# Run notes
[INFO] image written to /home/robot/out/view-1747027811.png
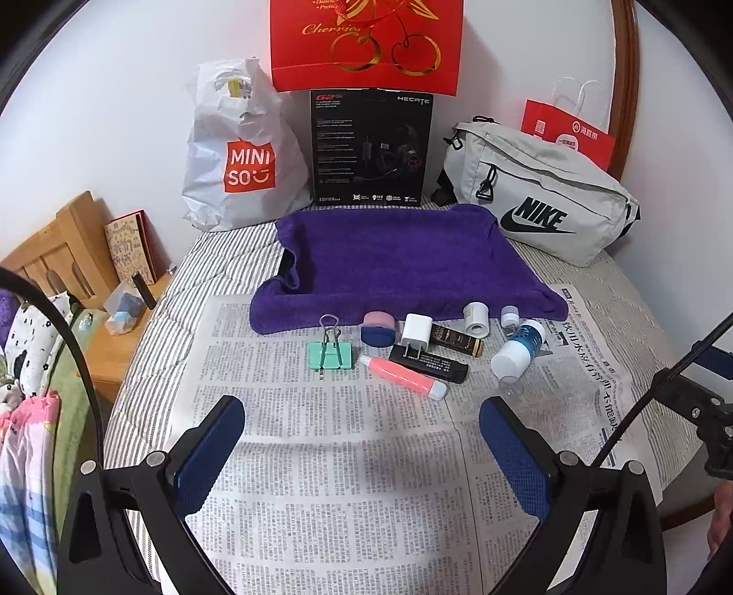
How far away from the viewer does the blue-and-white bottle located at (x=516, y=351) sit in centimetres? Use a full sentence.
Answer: From where the picture was taken, the blue-and-white bottle located at (x=516, y=351) is about 24.8 cm away.
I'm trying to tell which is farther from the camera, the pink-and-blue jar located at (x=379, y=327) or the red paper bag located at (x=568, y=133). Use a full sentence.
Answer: Of the pair the pink-and-blue jar located at (x=379, y=327) and the red paper bag located at (x=568, y=133), the one farther out is the red paper bag.
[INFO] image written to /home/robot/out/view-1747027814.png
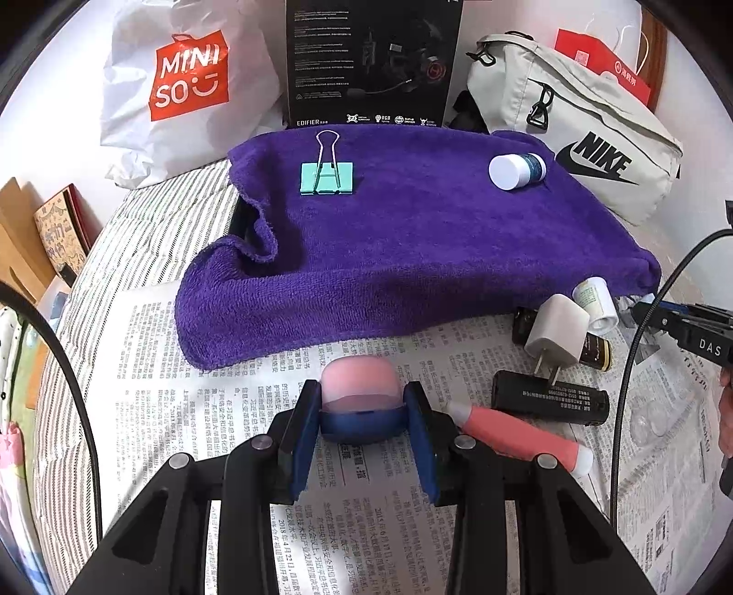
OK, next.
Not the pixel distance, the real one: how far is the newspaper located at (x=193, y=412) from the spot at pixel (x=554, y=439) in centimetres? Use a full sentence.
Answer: In the real scene, the newspaper located at (x=193, y=412) and the spot at pixel (x=554, y=439) are separated by 17.3 cm, point to point.
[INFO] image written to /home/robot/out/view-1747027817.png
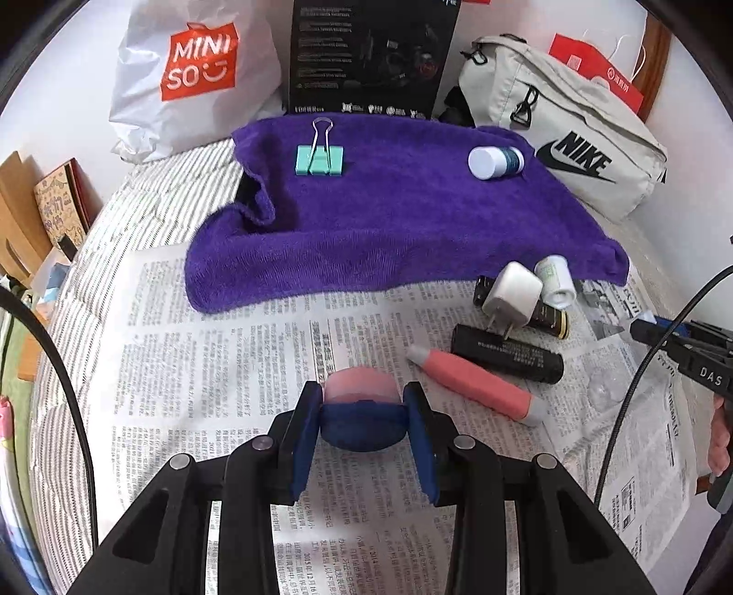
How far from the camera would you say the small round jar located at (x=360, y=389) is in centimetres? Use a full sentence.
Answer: The camera sees the small round jar located at (x=360, y=389) at a depth of 10.5 cm.
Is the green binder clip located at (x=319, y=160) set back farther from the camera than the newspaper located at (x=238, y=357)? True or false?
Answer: true
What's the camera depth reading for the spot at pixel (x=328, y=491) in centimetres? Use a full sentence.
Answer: In camera coordinates, the spot at pixel (x=328, y=491) has a depth of 10.8 cm.
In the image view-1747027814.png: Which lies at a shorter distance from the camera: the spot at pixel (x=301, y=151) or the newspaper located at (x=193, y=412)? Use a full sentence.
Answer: Of the spot at pixel (x=301, y=151) and the newspaper located at (x=193, y=412), the camera is closer to the newspaper located at (x=193, y=412).
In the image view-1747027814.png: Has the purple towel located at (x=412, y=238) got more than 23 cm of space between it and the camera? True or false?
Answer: false
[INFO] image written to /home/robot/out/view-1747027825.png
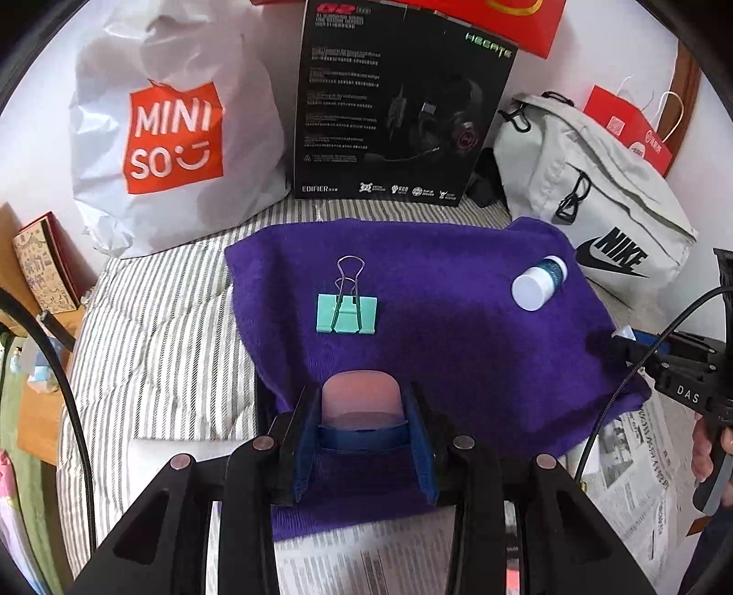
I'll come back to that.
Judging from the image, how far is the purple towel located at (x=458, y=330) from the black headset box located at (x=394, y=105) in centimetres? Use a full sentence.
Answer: A string stretched from the purple towel located at (x=458, y=330) to the black headset box located at (x=394, y=105) would measure 22.1 cm.
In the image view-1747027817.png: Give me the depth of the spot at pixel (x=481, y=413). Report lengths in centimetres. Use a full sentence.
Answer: The depth at the spot at pixel (x=481, y=413) is 13.6 cm.
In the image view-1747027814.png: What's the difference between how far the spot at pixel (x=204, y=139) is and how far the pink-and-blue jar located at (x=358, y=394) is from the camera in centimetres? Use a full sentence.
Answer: The spot at pixel (x=204, y=139) is more remote from the camera than the pink-and-blue jar located at (x=358, y=394) by 12.0 cm.
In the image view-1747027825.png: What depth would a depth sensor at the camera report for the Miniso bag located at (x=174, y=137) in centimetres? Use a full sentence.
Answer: The depth at the Miniso bag located at (x=174, y=137) is 13.2 cm.
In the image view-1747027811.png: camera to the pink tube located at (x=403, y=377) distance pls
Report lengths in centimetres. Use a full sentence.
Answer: The z-distance from the camera to the pink tube located at (x=403, y=377) is 25.8 cm.
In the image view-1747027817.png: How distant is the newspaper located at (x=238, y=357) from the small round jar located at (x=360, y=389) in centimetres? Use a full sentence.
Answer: The distance separating the small round jar located at (x=360, y=389) and the newspaper located at (x=238, y=357) is roughly 7.4 cm.
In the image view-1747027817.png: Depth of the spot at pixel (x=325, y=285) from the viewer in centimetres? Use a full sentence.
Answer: Looking through the camera, the spot at pixel (x=325, y=285) is about 16.0 cm away.
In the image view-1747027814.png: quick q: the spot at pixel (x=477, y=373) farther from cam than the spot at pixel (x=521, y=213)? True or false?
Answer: false
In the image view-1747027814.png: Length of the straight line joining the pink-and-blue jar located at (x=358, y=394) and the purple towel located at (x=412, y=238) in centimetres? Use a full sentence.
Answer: The distance of the pink-and-blue jar located at (x=358, y=394) from the purple towel located at (x=412, y=238) is about 11.8 cm.
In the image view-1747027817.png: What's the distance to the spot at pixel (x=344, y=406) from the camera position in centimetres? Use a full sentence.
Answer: In camera coordinates, the spot at pixel (x=344, y=406) has a depth of 10.0 cm.
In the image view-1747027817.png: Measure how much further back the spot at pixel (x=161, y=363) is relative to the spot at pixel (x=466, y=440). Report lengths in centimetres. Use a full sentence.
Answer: Behind the spot at pixel (x=466, y=440), at a greater camera distance, sits the spot at pixel (x=161, y=363), by 5.4 cm.
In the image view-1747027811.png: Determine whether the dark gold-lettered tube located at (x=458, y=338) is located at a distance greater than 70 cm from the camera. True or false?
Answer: false
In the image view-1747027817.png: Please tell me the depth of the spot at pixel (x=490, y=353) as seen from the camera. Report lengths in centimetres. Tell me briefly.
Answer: The spot at pixel (x=490, y=353) sits 14.6 cm from the camera.
